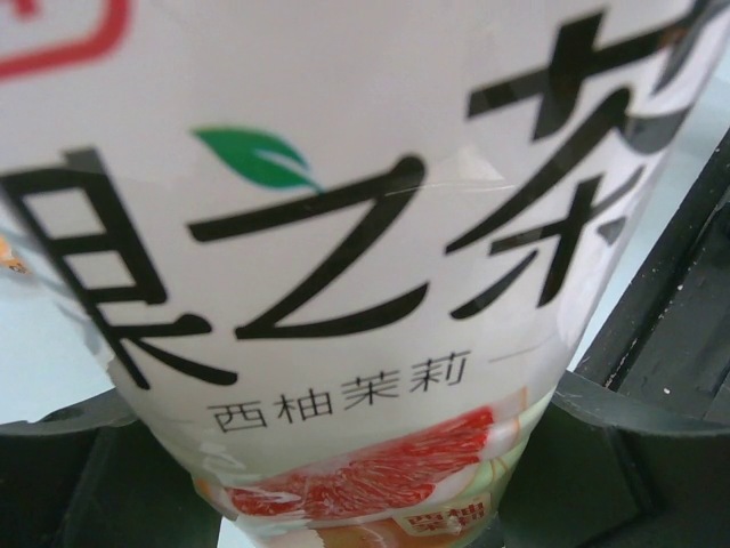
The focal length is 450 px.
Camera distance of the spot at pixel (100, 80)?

Approximately 41 millimeters.

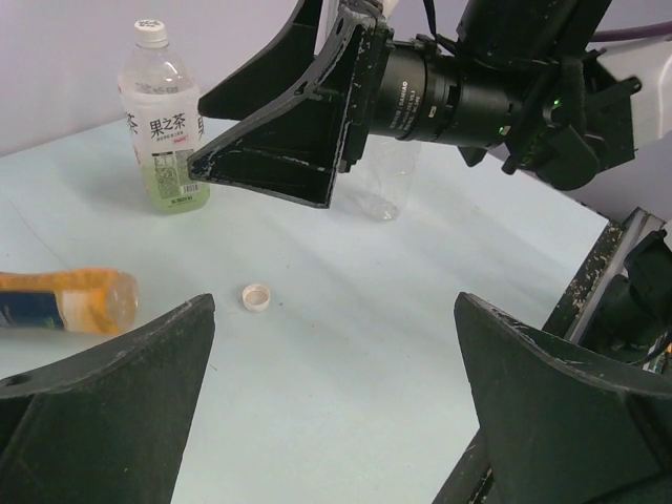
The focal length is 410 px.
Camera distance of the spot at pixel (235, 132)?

Approximately 217 millimeters.

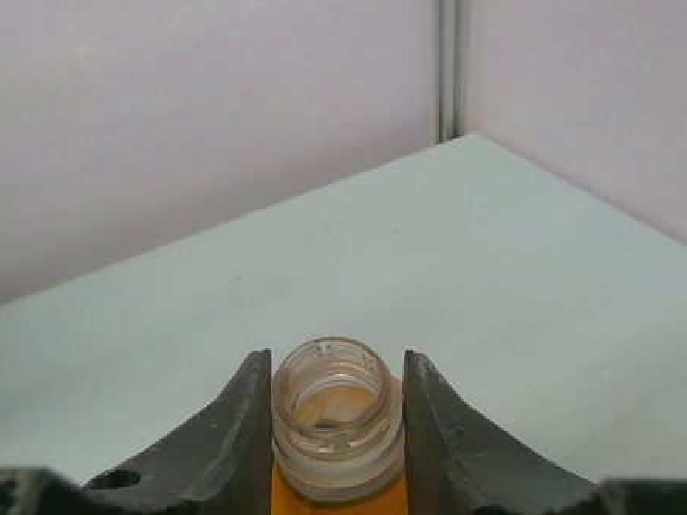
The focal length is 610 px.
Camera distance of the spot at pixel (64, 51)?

Approximately 583 millimeters.

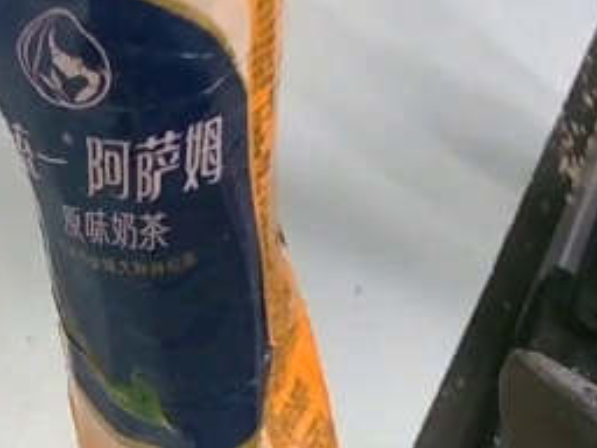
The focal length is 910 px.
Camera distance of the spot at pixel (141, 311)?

Approximately 171 millimeters.

